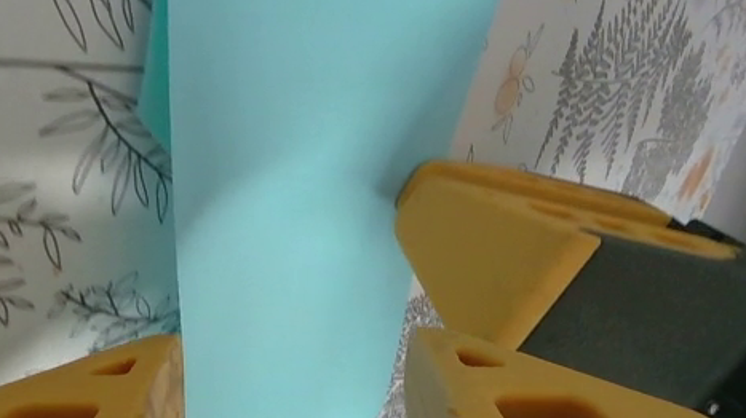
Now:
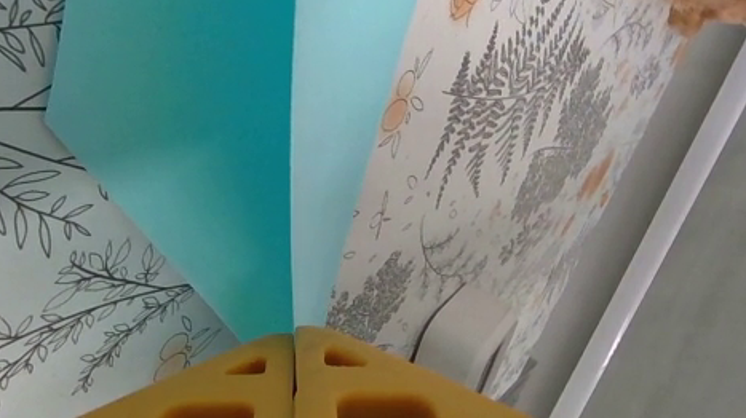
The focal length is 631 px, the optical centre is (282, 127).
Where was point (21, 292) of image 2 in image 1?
[161, 270]
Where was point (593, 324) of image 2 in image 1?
hidden
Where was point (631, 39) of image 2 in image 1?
[732, 22]
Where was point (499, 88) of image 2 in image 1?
[605, 71]
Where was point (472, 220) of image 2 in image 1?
hidden
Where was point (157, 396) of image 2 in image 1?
on the gripper
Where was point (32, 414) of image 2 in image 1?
hidden
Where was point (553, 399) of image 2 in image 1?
out of view
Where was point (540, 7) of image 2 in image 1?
out of view
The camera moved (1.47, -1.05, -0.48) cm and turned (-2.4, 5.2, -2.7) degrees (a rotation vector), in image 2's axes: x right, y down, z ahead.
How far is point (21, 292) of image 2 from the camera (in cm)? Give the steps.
Same point in image 1: (161, 270)
Lens distortion: small
Corrected for the turn = (161, 270) rotated by (2.4, -5.2, 2.7) degrees = (96, 238)
Parallax in x = 96 - 21 = 75 px
Pixels from centre = 96 - 282 = -186 px
Depth = (focal length · move right - pixels from centre · move ahead) / parallax = (631 · 1.47 - (-186) · (-0.48)) / 75 = (927.57 - 89.28) / 75 = 838.29 / 75 = 11.2 cm
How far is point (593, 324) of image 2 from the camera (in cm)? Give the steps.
Same point in image 1: hidden, so can't triangulate
Depth by eye ≈ 70.0 cm
